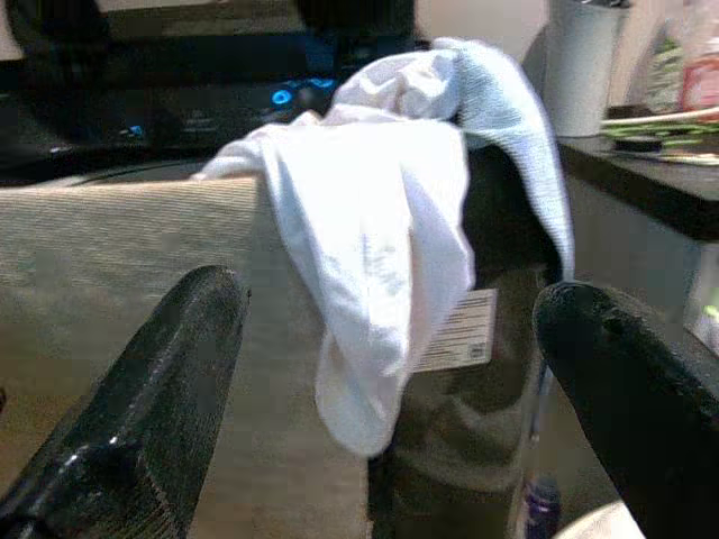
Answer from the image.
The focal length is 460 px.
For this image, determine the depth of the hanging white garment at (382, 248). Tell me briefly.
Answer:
Along the camera's viewing axis, the hanging white garment at (382, 248) is 8.6in out.
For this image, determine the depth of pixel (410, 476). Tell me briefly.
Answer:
Along the camera's viewing axis, pixel (410, 476) is 12.5in out.
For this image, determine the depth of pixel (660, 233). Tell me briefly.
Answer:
Along the camera's viewing axis, pixel (660, 233) is 19.3in out.
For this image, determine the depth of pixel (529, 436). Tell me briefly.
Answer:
Along the camera's viewing axis, pixel (529, 436) is 13.4in out.
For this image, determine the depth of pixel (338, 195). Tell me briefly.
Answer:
Along the camera's viewing axis, pixel (338, 195) is 8.8in out.
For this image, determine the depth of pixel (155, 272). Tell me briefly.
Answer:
Along the camera's viewing axis, pixel (155, 272) is 9.4in out.
